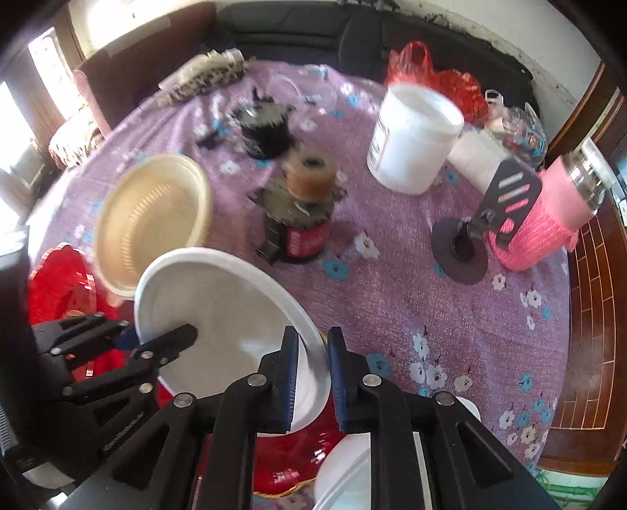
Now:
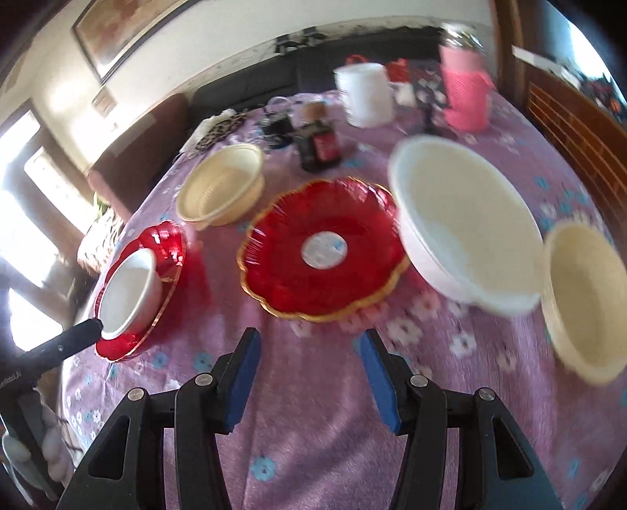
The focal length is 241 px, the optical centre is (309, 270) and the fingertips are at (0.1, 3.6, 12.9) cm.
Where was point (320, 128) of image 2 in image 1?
[303, 218]
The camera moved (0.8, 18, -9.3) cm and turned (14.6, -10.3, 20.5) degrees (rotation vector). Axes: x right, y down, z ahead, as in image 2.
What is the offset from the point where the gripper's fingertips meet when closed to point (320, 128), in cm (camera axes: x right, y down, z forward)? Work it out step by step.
Same point in image 1: (303, 218)
Lens distortion: too large to triangulate
Depth by eye ≈ 26.5 cm
Right of the camera ≈ 1.4 cm
Down from the camera ≈ -18.0 cm
Offset = (right, down, depth) − fingertips = (1.4, -18.0, 26.5) − (0.1, 3.6, 12.9) = (1.3, -21.6, 13.6) cm
Would closing now pinch that exact spot? no
